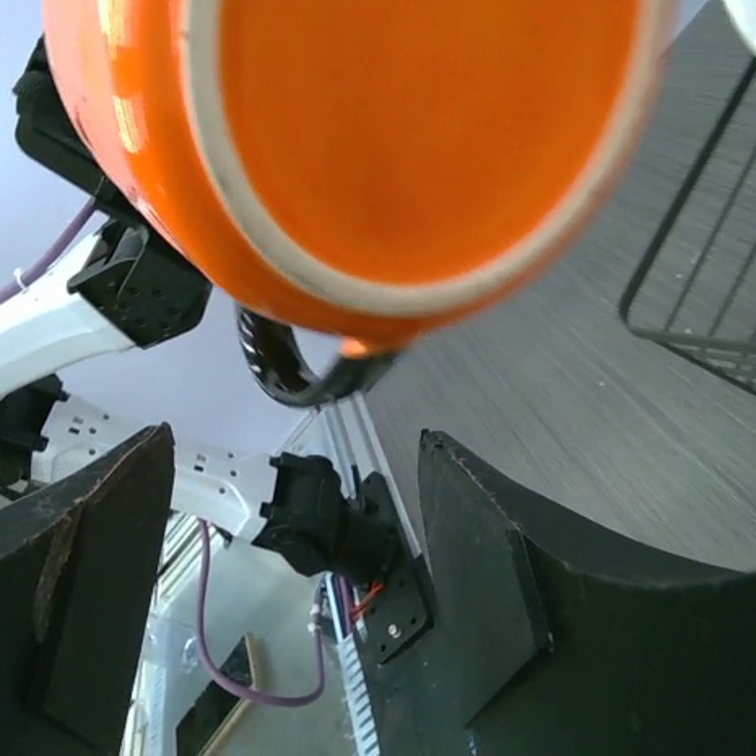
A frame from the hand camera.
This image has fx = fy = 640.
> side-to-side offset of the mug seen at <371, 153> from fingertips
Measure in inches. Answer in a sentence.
For the fingers to line up with the mug seen at <371, 153>, the hand should shift 0.5 in right.
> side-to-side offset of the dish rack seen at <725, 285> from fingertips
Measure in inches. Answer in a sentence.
For the fingers to line up with the dish rack seen at <725, 285>, the hand should shift 12.1 in right.
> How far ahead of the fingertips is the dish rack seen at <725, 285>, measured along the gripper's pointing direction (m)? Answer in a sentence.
The gripper's remaining advance to be level with the dish rack seen at <725, 285> is 0.256 m.
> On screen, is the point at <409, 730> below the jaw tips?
Yes.
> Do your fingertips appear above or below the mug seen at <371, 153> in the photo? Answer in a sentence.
The fingertips appear below the mug seen at <371, 153> in the photo.
